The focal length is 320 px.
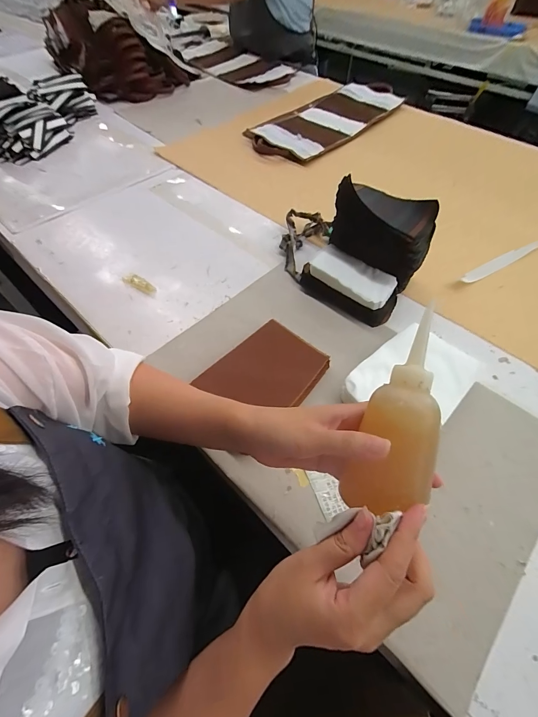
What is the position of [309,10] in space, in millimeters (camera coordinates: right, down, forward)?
(156, -1329, 1204)

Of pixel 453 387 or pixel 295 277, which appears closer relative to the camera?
pixel 453 387

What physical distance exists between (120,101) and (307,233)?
35.38 inches

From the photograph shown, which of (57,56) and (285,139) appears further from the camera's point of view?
(57,56)

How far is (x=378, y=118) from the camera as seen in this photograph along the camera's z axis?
98.6cm

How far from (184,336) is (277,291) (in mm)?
194

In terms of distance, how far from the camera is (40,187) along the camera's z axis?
803 mm

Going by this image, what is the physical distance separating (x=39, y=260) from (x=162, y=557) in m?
0.63

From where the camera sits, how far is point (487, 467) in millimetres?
420

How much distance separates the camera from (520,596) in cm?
34.7

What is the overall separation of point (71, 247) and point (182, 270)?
26.0cm

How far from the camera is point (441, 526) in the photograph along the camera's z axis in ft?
1.26

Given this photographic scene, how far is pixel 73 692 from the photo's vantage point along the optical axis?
0.19 meters

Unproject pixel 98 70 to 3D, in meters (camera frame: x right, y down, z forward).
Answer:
(-0.571, -0.965, 1.059)

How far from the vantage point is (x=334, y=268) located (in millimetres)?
561

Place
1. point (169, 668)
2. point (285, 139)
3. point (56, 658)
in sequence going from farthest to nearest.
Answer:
1. point (285, 139)
2. point (169, 668)
3. point (56, 658)

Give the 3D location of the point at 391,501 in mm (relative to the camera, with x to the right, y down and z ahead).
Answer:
(89, 103, 227)

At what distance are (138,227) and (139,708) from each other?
2.572ft

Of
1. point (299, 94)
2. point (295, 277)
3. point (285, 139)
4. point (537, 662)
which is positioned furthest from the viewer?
point (299, 94)

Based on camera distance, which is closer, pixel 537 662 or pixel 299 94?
pixel 537 662

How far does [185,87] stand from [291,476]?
1.38m

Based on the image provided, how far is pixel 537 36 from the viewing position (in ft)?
4.83

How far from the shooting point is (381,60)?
186.8 centimetres
